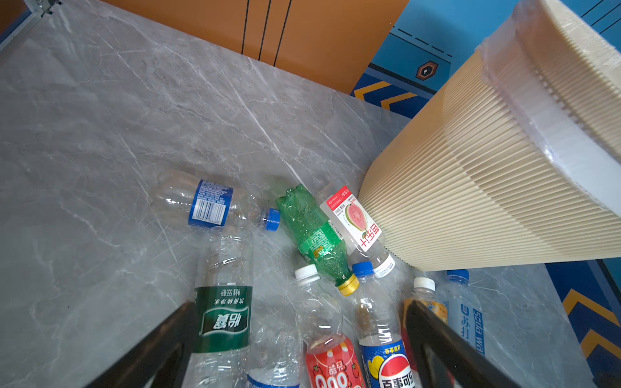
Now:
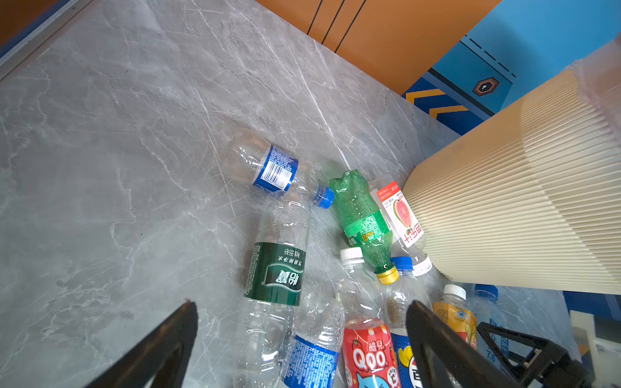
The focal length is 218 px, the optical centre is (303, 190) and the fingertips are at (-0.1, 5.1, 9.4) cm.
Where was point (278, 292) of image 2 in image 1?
[217, 340]
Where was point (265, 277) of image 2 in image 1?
[202, 326]
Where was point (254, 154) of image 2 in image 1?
[182, 194]
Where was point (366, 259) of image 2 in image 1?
[323, 274]
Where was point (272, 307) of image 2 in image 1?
[213, 357]
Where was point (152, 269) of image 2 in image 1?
[83, 342]
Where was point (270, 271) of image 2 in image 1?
[207, 319]
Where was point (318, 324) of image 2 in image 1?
[269, 360]
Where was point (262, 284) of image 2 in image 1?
[199, 334]
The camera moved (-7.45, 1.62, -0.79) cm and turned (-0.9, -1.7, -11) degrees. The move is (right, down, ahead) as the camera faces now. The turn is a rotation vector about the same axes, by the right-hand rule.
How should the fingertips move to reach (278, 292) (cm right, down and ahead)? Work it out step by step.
In image 1: (217, 340)
Lens distortion: small
Corrected for the turn = (217, 340) rotated by (0.9, 1.7, 11) degrees = (199, 315)
Parallax in x = 199 - 278 = -79 px
Pixels from centre = 199 - 303 = -104 px
Depth = (focal length × move right - pixels from centre × move ahead) / parallax = (218 × (-7.45) - (-104) × (-0.79)) / (-79) = (-1624.1 - 82.16) / (-79) = -1706.26 / (-79) = 21.6 cm
Right of the camera ≈ -2.5 cm
Down from the camera ≈ 9.5 cm
From the fingertips = (right, down, depth) - fingertips = (-2.5, 9.5, 21.6) - (-0.1, 5.1, 9.4) = (-2.4, 4.4, 12.2) cm
Would closing now pinch that exact spot? no
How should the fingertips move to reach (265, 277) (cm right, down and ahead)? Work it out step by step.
In image 1: (202, 326)
Lens distortion: small
Corrected for the turn = (202, 326) rotated by (0.9, 1.7, 11) degrees = (188, 299)
Parallax in x = 188 - 265 = -77 px
Pixels from centre = 188 - 303 = -115 px
Depth = (focal length × move right - pixels from centre × move ahead) / parallax = (218 × (-7.45) - (-115) × (-0.79)) / (-77) = (-1624.1 - 90.85) / (-77) = -1714.95 / (-77) = 22.3 cm
Right of the camera ≈ -3.8 cm
Down from the camera ≈ 8.3 cm
From the fingertips = (right, down, depth) - fingertips = (-3.8, 8.3, 22.3) - (-0.1, 5.1, 9.4) = (-3.7, 3.2, 12.9) cm
Would closing now pinch that exact spot? no
